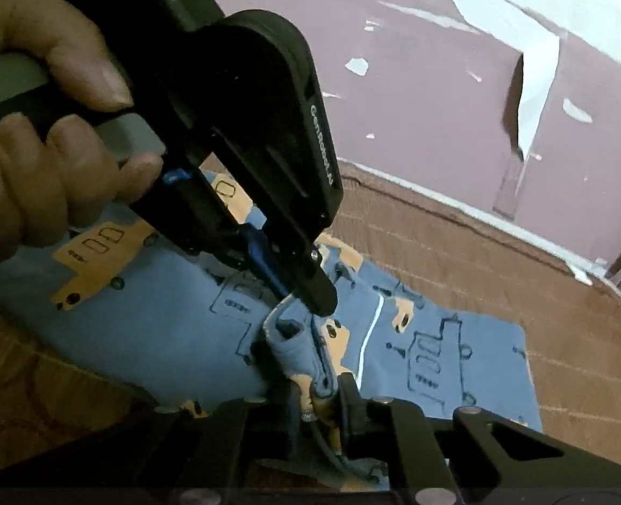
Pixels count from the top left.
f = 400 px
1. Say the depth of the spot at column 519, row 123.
18.9 in
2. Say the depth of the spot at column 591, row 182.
20.7 in
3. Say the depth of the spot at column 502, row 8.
16.3 in
